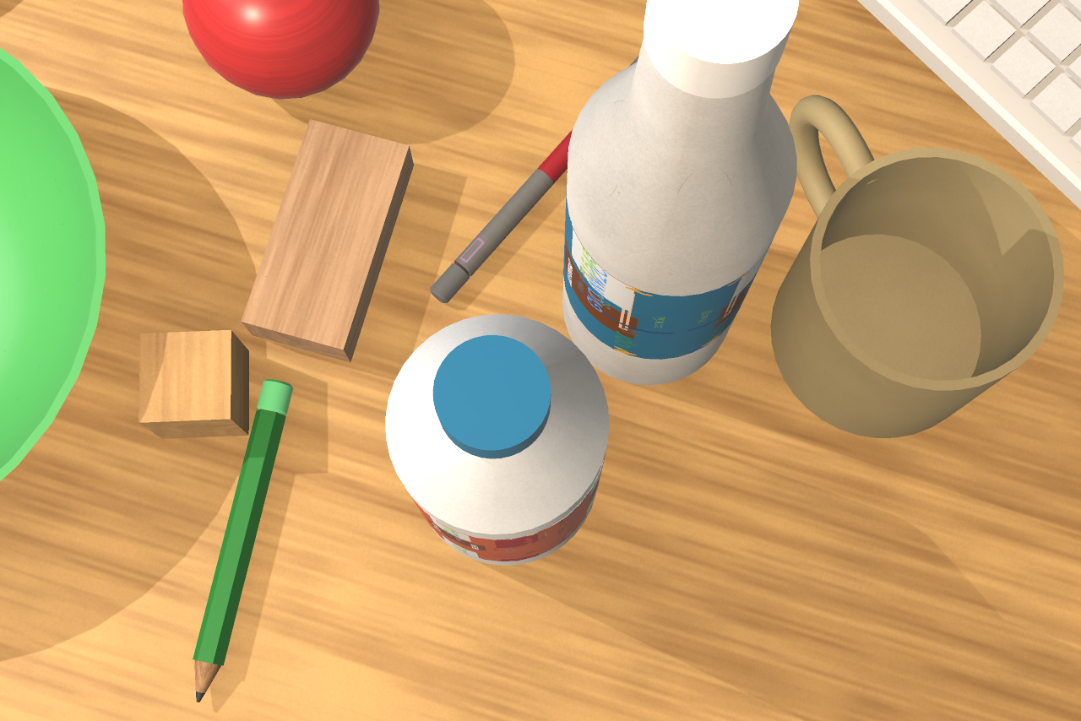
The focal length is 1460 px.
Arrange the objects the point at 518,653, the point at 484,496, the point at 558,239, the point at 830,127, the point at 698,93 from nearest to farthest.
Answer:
the point at 698,93, the point at 484,496, the point at 830,127, the point at 518,653, the point at 558,239

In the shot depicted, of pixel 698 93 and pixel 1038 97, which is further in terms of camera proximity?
pixel 1038 97

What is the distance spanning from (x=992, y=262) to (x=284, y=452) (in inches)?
9.74

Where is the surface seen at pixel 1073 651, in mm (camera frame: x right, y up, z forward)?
(178, -97, 489)

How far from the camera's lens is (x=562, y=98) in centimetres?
53.5

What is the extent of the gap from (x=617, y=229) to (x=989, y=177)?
0.14 meters

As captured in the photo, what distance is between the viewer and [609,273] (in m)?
0.40

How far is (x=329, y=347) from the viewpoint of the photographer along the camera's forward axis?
1.628ft

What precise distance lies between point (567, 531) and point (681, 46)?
0.21m

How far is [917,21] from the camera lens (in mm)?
526

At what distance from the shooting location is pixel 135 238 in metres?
0.52

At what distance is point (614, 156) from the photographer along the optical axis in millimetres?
355

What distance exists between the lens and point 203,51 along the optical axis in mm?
499

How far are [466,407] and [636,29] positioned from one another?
223 millimetres

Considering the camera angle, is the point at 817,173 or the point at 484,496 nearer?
the point at 484,496

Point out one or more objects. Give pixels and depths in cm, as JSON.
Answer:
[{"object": "bottle", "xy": [676, 188], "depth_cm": 34.8}, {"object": "block", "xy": [328, 241], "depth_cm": 50.3}]

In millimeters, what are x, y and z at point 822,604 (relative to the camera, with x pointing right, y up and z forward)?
(95, -82, 493)

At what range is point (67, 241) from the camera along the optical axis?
50.0 cm
